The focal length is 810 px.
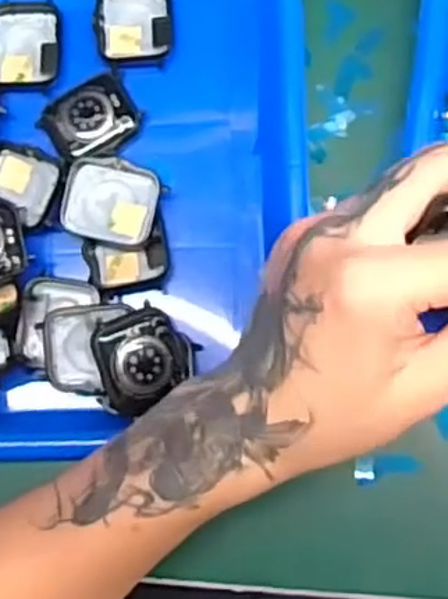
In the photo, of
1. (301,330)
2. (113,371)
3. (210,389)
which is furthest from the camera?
(113,371)

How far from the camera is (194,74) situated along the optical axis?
1.289 ft

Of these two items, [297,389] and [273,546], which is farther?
[273,546]

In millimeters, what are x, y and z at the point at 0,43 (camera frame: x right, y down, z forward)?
(-110, -126, 395)

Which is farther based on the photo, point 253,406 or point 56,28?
point 56,28

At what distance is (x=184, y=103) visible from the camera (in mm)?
392

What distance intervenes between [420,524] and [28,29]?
0.301m

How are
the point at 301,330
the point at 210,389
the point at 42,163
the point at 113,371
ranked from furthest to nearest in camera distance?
1. the point at 42,163
2. the point at 113,371
3. the point at 210,389
4. the point at 301,330

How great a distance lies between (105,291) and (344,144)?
0.135 metres

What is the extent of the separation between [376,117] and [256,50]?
0.066 m

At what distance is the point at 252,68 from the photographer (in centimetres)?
39.1

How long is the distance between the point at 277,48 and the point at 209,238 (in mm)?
94

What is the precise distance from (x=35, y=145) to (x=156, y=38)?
0.260 feet

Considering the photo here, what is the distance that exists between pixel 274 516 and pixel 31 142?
8.27 inches

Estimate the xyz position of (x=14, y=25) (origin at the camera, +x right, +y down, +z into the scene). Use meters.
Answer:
(-0.104, -0.136, 0.395)

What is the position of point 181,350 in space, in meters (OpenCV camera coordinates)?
(-0.019, 0.023, 0.365)

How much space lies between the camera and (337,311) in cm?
25.2

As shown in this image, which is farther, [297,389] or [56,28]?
[56,28]

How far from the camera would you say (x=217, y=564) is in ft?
1.209

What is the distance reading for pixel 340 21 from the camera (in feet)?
1.312

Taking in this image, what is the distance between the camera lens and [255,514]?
37.4 centimetres

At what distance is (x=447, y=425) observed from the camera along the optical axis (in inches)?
14.88

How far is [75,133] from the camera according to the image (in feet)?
1.250
